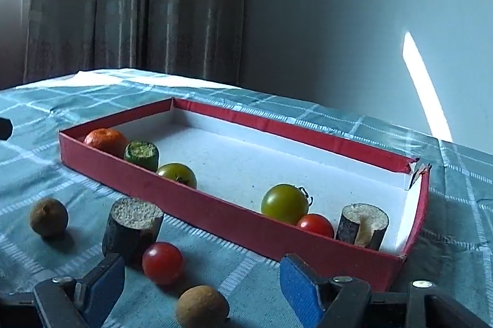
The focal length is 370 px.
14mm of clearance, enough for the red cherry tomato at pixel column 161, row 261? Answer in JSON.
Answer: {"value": false}
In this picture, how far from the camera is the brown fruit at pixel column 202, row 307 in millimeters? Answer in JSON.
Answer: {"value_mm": 171}
